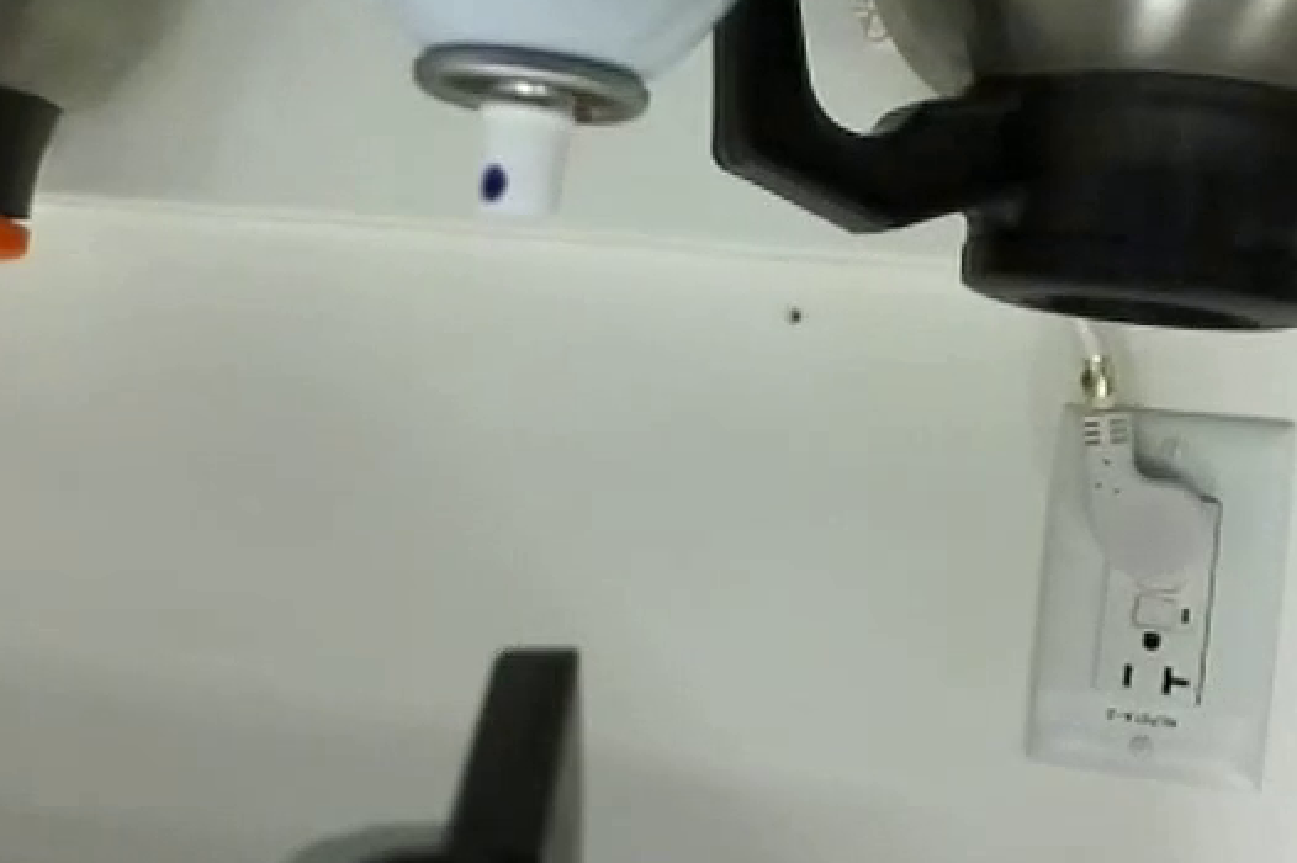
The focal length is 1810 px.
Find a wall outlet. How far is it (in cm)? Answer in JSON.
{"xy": [1155, 674], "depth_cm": 57.1}
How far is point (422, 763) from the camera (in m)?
0.648
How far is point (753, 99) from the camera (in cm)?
39.7
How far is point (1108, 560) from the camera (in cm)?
57.7
